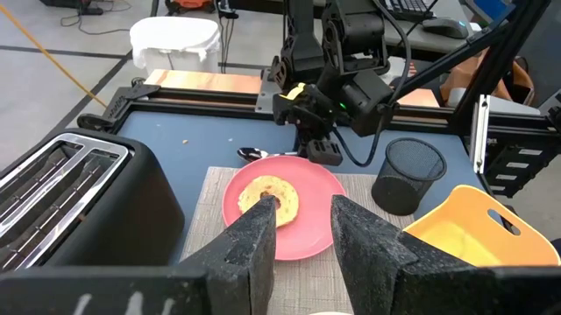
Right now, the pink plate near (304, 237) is 34.2 centimetres from the gripper tips.
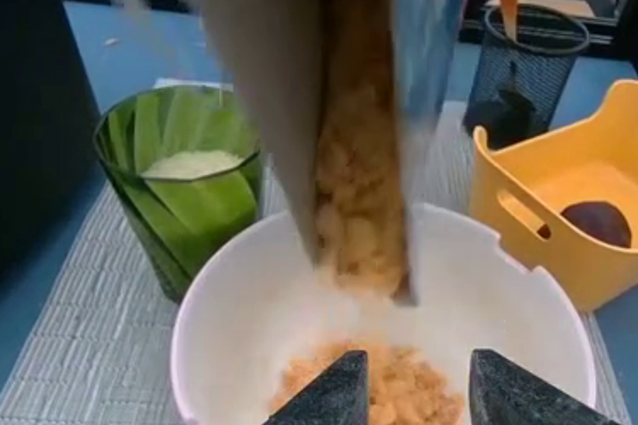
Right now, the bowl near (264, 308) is 19.8 centimetres from the gripper tips.
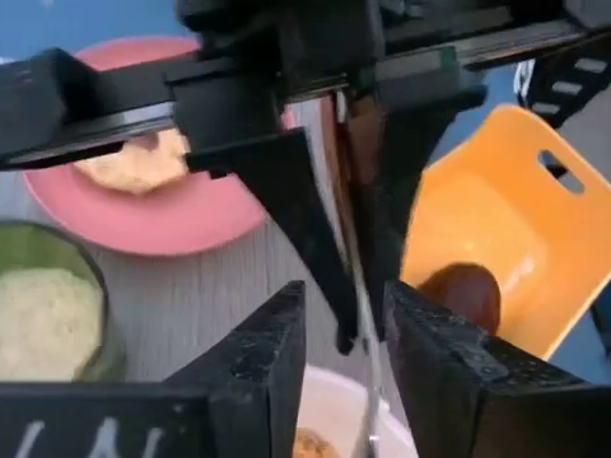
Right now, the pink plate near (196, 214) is 22.7 centimetres from the gripper tips.
